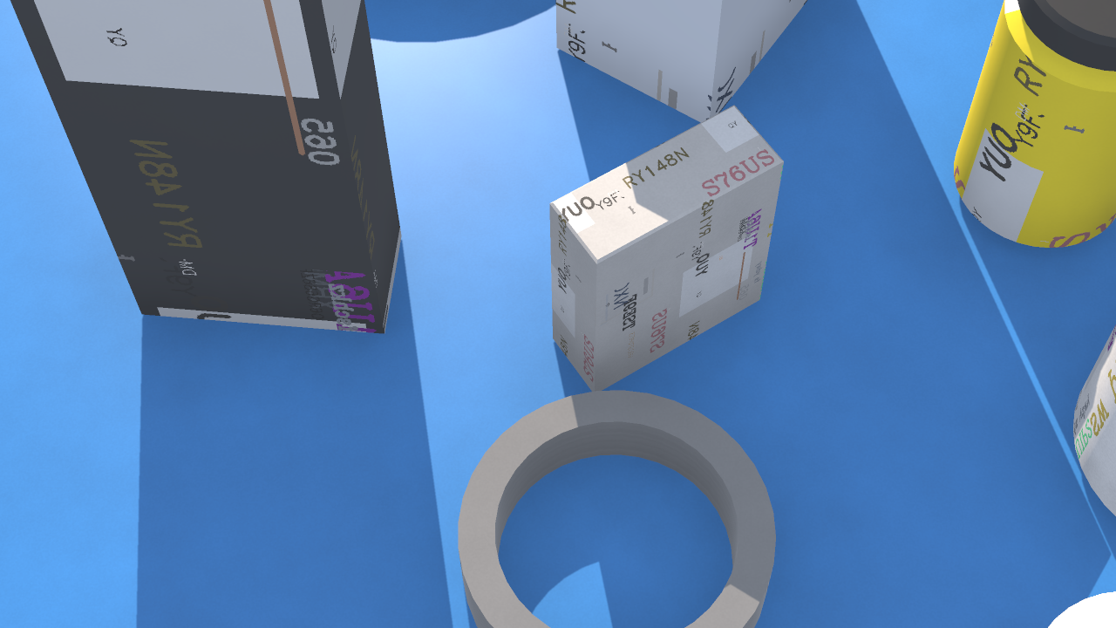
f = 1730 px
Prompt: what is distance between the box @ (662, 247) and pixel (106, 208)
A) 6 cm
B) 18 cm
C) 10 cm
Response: B

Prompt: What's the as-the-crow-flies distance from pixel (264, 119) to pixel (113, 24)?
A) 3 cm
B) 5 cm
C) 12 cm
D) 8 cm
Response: B

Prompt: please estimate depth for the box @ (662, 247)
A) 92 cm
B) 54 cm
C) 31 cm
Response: B

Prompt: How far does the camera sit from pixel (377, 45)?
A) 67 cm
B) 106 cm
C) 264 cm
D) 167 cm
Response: A

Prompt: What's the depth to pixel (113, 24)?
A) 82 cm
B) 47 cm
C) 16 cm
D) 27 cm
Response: B

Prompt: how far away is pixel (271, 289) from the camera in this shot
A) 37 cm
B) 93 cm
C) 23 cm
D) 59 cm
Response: D

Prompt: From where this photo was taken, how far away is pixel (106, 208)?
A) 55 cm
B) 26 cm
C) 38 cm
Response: A

